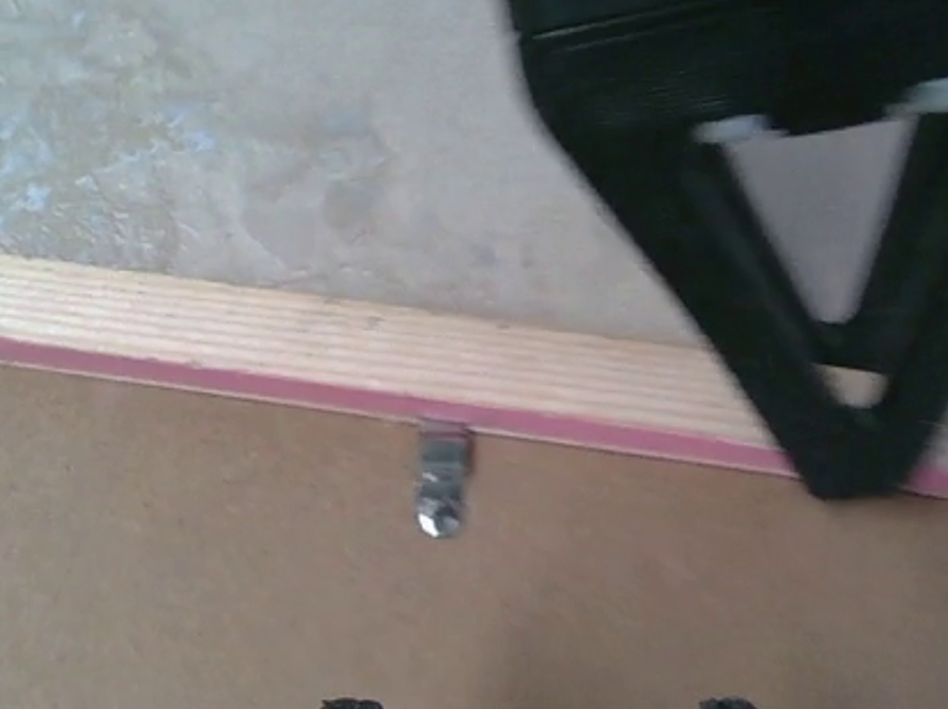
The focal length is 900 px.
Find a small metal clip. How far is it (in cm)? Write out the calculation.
Position in the image: (444, 443)
Edges: (439, 538), (447, 426)
Span in the image = sqrt((447 - 439)**2 + (538 - 426)**2) = 112 px
Physical span ~ 1.9 cm
Distance = focal length * physical span / span in the image = 900 * 1.9 / 112 = 15.3 cm
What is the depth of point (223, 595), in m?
0.141
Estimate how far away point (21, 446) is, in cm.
14.8
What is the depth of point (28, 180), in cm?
17.1
